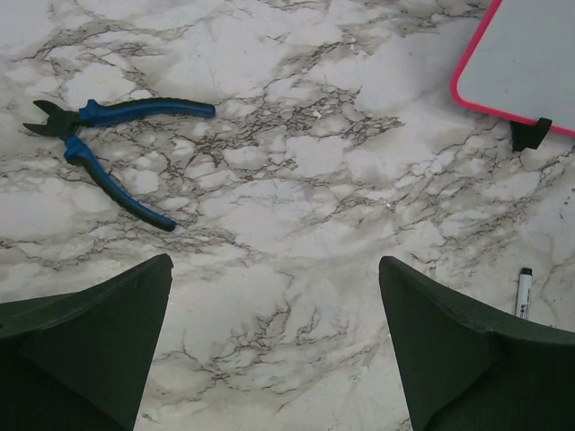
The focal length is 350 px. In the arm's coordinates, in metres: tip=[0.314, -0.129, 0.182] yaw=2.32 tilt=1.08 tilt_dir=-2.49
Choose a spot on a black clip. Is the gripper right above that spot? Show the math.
Black clip: pixel (526, 136)
Where the gripper would land: (248, 278)
Error right in the picture ≈ 0.281 m
Error up in the picture ≈ 0.145 m
Picture right, in the arm's axes = (cos(yaw), sin(yaw)) = (cos(2.32), sin(2.32)) = (-0.681, 0.732)
Picture up, in the arm's axes = (-sin(yaw), cos(yaw)) = (-0.732, -0.681)
Move = error right × picture right + error up × picture up = 0.281 × (-0.681, 0.732) + 0.145 × (-0.732, -0.681) = (-0.298, 0.107) m
Target = tip + move = (0.314, -0.129) + (-0.298, 0.107) = (0.016, -0.022) m
Distance to move = √((-0.298)² + 0.107²) = 0.317 m
Lined up (within 0.02 m)? 0.317 ≥ 0.02, so no
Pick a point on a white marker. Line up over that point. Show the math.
White marker: pixel (526, 276)
Where the gripper would land: (248, 278)
Error right in the picture ≈ 0.283 m
Error up in the picture ≈ 0.003 m
Picture right, in the arm's axes = (cos(yaw), sin(yaw)) = (cos(2.32), sin(2.32)) = (-0.681, 0.732)
Picture up, in the arm's axes = (-sin(yaw), cos(yaw)) = (-0.732, -0.681)
Move = error right × picture right + error up × picture up = 0.283 × (-0.681, 0.732) + 0.003 × (-0.732, -0.681) = (-0.195, 0.205) m
Target = tip + move = (0.314, -0.129) + (-0.195, 0.205) = (0.119, 0.076) m
Distance to move = √((-0.195)² + 0.205²) = 0.283 m
Lined up before moving (within 0.02 m)? 0.283 ≥ 0.02, so no
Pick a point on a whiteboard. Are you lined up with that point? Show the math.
Whiteboard: pixel (514, 75)
Where the gripper would land: (248, 278)
Error right in the picture ≈ 0.240 m
Error up in the picture ≈ 0.186 m
Picture right, in the arm's axes = (cos(yaw), sin(yaw)) = (cos(2.32), sin(2.32)) = (-0.681, 0.732)
Picture up, in the arm's axes = (-sin(yaw), cos(yaw)) = (-0.732, -0.681)
Move = error right × picture right + error up × picture up = 0.240 × (-0.681, 0.732) + 0.186 × (-0.732, -0.681) = (-0.300, 0.049) m
Target = tip + move = (0.314, -0.129) + (-0.300, 0.049) = (0.014, -0.080) m
Distance to move = √((-0.300)² + 0.049²) = 0.304 m
Lined up (within 0.02 m)? 0.304 ≥ 0.02, so no
